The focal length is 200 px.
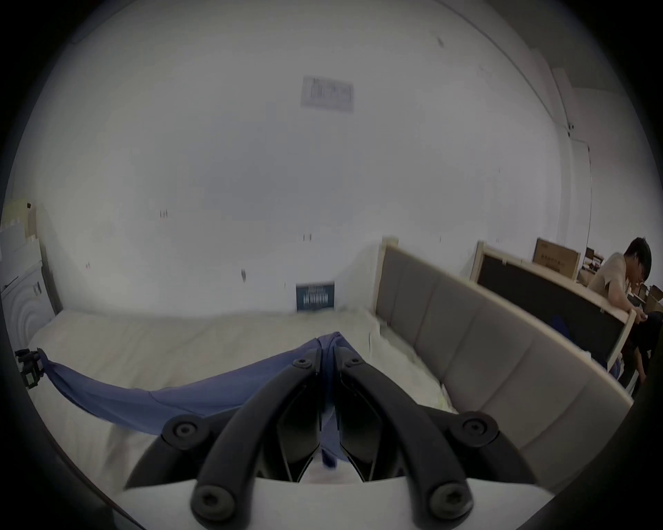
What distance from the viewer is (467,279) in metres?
1.180

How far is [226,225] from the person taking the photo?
67.7 cm

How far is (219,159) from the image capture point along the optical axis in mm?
586

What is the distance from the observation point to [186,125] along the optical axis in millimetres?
489

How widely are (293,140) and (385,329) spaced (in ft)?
2.626

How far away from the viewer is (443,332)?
1.445ft

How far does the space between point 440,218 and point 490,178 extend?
2.003 feet

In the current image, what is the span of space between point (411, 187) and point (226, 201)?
0.806 m

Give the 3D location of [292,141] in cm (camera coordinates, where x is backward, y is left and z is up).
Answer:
(-64.3, 15.0, 47.1)

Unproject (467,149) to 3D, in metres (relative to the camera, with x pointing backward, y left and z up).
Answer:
(-0.849, -0.803, 0.690)

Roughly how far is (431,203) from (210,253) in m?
1.056

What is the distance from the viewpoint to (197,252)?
2.196ft

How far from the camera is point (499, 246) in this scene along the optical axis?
1214mm

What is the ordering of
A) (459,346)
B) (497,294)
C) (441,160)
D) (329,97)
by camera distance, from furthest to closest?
(497,294)
(441,160)
(329,97)
(459,346)

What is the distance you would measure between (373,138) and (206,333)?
3.419ft

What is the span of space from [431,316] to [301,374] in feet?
1.681

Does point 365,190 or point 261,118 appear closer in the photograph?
point 261,118

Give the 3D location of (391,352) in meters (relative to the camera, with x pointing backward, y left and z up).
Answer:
(-0.569, -0.189, -0.278)

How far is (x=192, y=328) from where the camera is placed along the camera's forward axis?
0.640 m

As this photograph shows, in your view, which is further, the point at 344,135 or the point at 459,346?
the point at 344,135

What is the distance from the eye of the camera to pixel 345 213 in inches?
31.27

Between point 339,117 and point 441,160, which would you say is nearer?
point 339,117

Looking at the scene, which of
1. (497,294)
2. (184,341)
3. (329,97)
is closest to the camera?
(184,341)
